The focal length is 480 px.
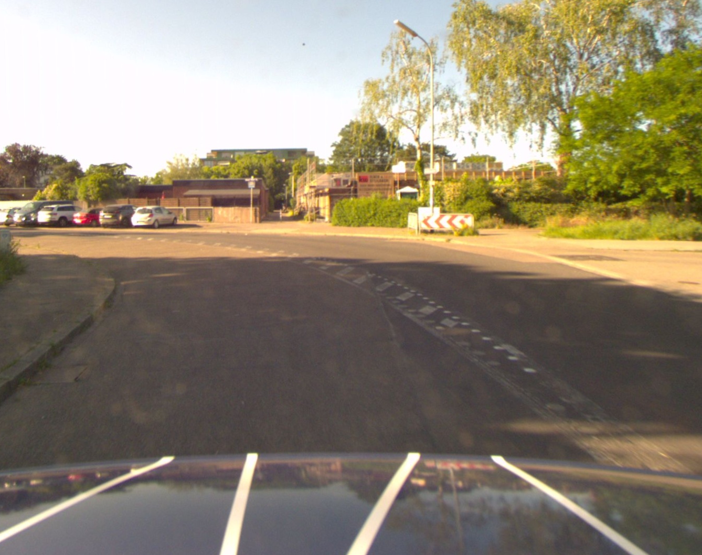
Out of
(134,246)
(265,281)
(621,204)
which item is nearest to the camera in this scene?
(265,281)

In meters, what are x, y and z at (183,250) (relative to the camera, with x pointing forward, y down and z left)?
(15.83, -0.89, 5.88)

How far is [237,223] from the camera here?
108ft

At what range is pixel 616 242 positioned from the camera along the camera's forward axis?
18.0 m

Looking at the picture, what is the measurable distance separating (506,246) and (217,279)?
35.0 ft

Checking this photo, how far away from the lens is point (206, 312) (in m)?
7.30

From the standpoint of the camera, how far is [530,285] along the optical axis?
10.0 metres

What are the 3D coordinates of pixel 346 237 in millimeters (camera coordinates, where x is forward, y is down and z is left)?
(20195, -1669, 373)

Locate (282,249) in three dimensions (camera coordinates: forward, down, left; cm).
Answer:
(1553, -91, 235)

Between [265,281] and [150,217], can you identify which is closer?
[265,281]

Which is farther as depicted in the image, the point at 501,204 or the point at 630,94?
the point at 501,204

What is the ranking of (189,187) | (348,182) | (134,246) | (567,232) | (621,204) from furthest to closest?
(189,187) > (348,182) > (621,204) > (567,232) > (134,246)

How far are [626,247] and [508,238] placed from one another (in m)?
3.98

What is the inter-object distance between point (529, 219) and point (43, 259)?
21734 millimetres

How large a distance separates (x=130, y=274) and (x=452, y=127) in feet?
62.8

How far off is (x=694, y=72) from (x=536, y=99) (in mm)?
5273

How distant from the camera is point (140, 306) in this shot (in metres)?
7.72

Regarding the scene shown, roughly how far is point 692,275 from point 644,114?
8.42 m

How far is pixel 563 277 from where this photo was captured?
11223 mm

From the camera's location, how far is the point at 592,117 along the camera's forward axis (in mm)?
18563

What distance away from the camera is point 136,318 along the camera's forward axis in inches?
272

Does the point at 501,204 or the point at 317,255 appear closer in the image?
the point at 317,255

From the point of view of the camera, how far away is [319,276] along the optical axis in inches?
408
